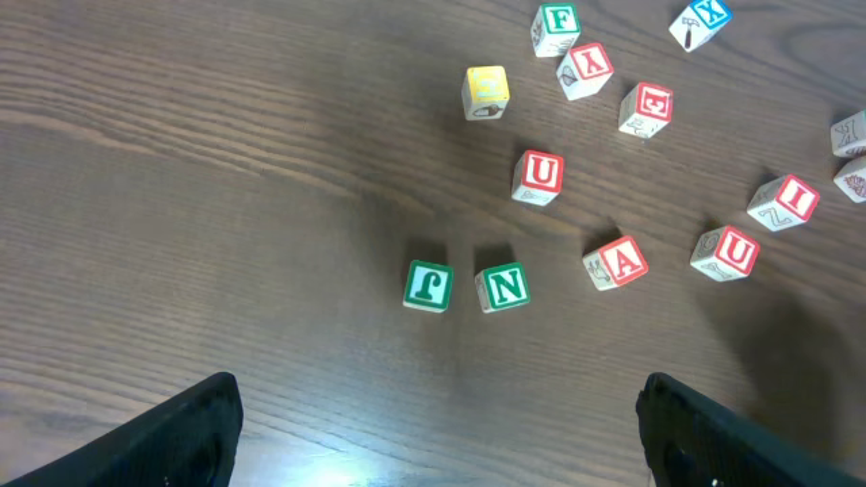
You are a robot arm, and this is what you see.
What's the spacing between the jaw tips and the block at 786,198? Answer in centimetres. 38.0 cm
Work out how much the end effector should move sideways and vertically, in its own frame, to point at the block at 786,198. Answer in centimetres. right 27.8 cm, down 4.6 cm
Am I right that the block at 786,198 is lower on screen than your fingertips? no
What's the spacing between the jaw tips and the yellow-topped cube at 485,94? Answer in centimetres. 29.2 cm
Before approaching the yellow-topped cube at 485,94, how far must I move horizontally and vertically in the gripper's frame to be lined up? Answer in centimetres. right 3.8 cm, up 2.7 cm
